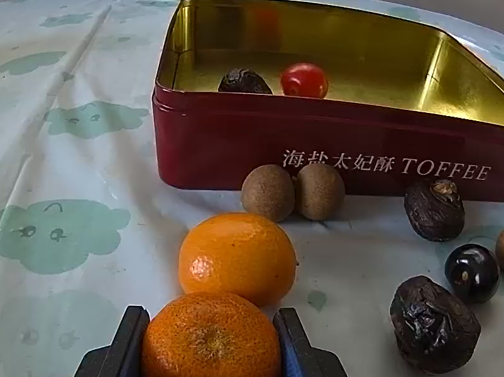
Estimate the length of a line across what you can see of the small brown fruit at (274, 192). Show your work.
Physical span ≈ 2.3 cm
Opposite edges: (244, 182), (295, 200)
Span in pixels = √((295 − 244)² + (200 − 182)²) = 54 px
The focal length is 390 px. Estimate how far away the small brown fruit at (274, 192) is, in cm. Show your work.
Depth = focal length × physical span ÷ span in pixels = 390 × 2.3 ÷ 54 = 16.6 cm
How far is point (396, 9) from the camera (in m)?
0.47
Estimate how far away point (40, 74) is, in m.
0.28
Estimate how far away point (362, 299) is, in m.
0.14
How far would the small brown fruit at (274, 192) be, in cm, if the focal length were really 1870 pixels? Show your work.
Depth = focal length × physical span ÷ span in pixels = 1870 × 2.3 ÷ 54 = 79.6 cm
